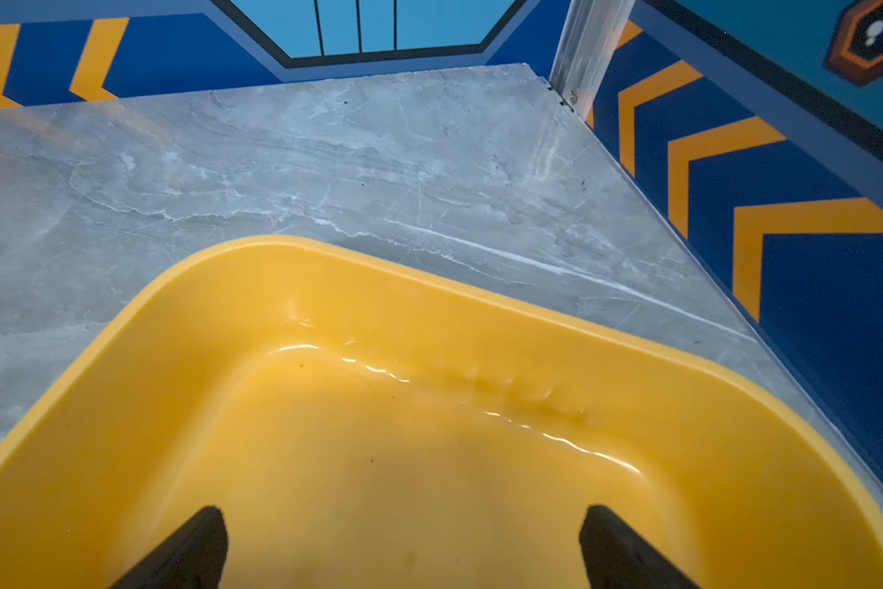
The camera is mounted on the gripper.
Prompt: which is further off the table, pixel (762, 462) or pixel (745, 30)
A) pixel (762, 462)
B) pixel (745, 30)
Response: B

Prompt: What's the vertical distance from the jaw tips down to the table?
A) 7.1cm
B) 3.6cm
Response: A

